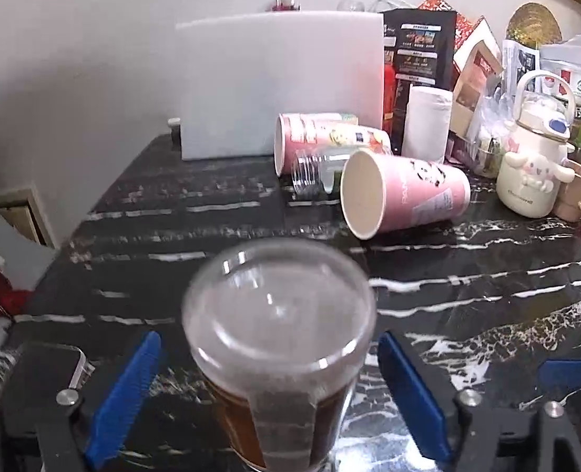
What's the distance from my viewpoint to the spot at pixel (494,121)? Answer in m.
0.404 meters
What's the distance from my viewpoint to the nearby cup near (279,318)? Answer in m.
0.091 meters
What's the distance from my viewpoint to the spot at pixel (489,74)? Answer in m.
0.475 meters
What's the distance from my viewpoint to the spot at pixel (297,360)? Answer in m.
0.080 meters
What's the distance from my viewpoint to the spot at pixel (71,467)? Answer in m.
0.042 meters
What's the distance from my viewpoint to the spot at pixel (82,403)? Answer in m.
0.063 meters
